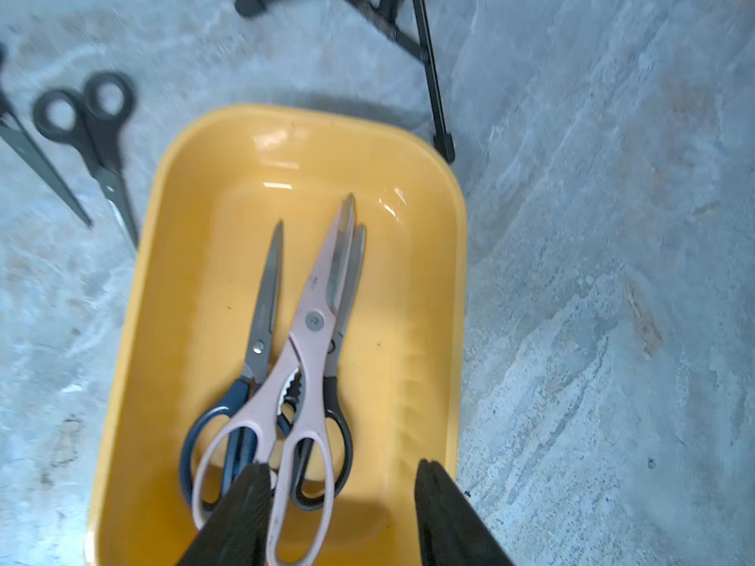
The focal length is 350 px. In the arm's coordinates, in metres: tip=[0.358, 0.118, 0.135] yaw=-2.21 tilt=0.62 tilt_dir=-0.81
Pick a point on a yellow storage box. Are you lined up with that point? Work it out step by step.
Yellow storage box: pixel (175, 278)
Going straight down, the gripper lands at: (314, 403)
Error right in the picture ~ -0.080 m
Error up in the picture ~ 0.065 m
Picture right, in the arm's axes = (cos(yaw), sin(yaw)) = (cos(-2.21), sin(-2.21)) = (-0.597, -0.803)
Picture up, in the arm's axes = (-sin(yaw), cos(yaw)) = (0.803, -0.597)
Move = error right * picture right + error up * picture up = -0.080 * (-0.597, -0.803) + 0.065 * (0.803, -0.597) = (0.100, 0.025) m
Target = tip + move = (0.358, 0.118) + (0.100, 0.025) = (0.458, 0.143) m
Length of the move = sqrt(0.100**2 + 0.025**2) = 0.103 m
Lined up (within 0.02 m)? 0.103 >= 0.02, so no
